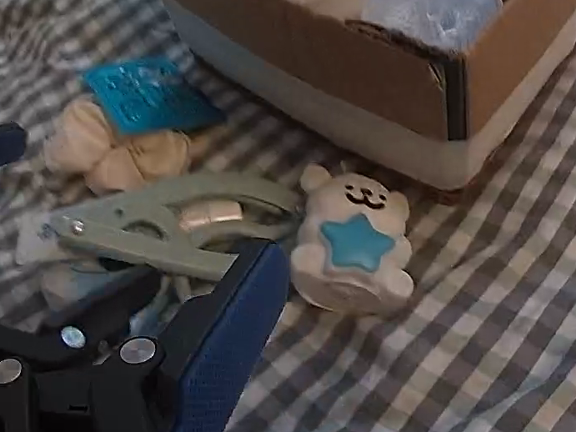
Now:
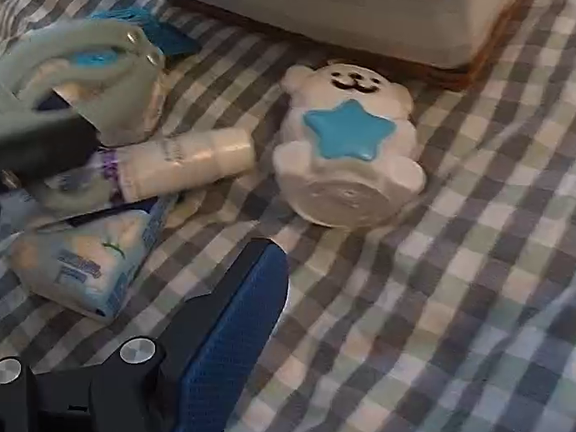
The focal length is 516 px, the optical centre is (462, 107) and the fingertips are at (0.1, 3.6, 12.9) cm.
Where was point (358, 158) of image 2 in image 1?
[362, 268]
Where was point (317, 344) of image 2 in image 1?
[308, 405]
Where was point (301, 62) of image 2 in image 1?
[316, 152]
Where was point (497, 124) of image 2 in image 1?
[479, 243]
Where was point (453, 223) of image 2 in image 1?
[431, 326]
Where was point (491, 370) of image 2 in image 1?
out of view
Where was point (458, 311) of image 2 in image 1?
[426, 397]
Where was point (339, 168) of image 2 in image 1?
[345, 274]
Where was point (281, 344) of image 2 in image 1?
[276, 399]
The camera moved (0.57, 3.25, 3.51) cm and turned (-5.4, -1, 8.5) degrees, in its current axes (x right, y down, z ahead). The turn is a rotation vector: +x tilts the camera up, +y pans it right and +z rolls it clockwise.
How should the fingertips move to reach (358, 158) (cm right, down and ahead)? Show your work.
Same point in image 1: (362, 268)
Lens distortion: too large to triangulate
Estimated depth ≈ 16.1 cm
Right of the camera = (x - centre x) × depth / focal length = (358 - 462) × 16.1 / 516 = -3.2 cm
Down from the camera = (y - centre y) × depth / focal length = (158 - 107) × 16.1 / 516 = 1.6 cm
From the fingertips = (right, down, depth) - fingertips = (-3.2, 1.6, 16.1) - (0.1, 3.6, 12.9) = (-3.3, -2.0, 3.2) cm
Would closing now pinch that exact spot? no
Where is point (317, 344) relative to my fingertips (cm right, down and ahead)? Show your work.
Same point in image 1: (308, 405)
Lens distortion: too large to triangulate
Estimated depth ≈ 15.3 cm
Right of the camera ≈ -4.8 cm
Down from the camera ≈ 7.8 cm
From the fingertips = (right, down, depth) - fingertips = (-4.8, 7.8, 15.3) - (0.1, 3.6, 12.9) = (-4.9, 4.2, 2.4) cm
Would closing now pinch that exact spot? no
